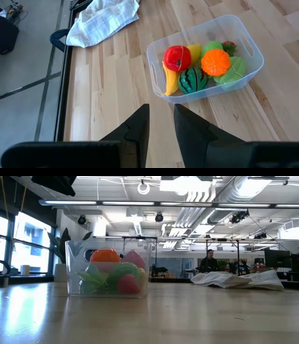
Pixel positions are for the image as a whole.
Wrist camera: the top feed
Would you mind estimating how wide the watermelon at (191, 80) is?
Approximately 6.0 centimetres.
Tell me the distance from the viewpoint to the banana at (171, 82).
Close to 33.9 centimetres.
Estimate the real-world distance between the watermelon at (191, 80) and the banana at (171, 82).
They're about 4.9 centimetres apart.
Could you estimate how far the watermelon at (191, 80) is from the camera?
Close to 30.6 centimetres.
